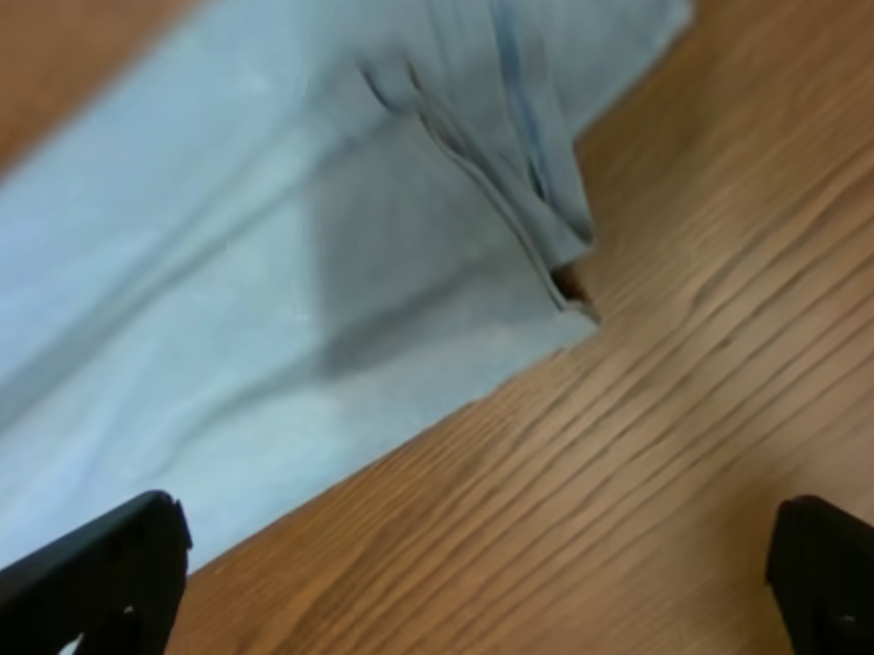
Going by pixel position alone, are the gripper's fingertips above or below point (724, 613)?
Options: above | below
above
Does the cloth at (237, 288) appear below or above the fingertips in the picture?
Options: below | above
above
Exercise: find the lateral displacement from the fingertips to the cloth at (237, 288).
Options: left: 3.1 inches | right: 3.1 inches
left: 3.1 inches
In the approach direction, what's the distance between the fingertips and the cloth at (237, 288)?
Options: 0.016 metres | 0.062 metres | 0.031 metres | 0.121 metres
0.121 metres
